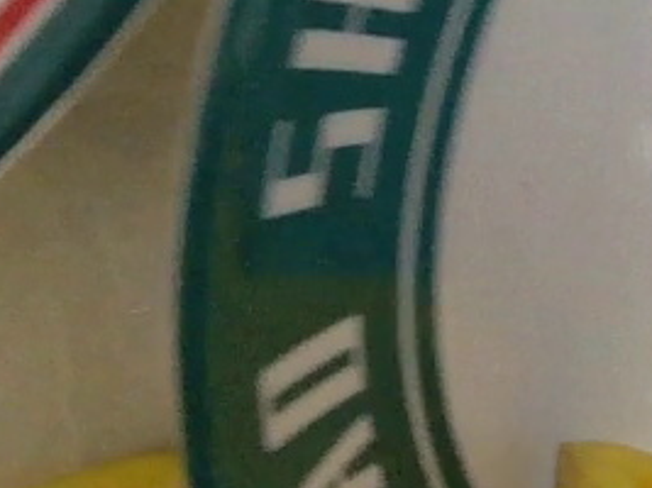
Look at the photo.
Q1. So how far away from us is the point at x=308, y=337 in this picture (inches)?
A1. About 3.1 in.

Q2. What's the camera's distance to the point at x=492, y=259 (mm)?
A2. About 91 mm.

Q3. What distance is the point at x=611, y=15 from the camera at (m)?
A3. About 0.083 m.

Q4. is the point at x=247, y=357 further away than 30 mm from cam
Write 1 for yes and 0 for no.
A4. 1

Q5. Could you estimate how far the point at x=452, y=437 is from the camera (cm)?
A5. About 9.6 cm.

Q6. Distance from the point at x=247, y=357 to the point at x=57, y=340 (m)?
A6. About 0.020 m.

